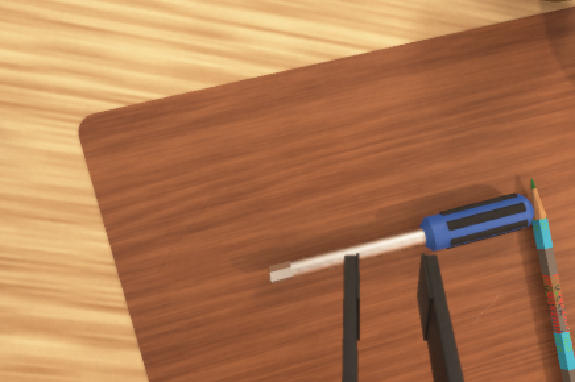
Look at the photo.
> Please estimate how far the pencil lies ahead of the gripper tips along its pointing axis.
58 millimeters
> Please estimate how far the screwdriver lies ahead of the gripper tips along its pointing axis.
67 millimeters
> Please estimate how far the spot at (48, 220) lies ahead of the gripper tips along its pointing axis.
64 millimeters
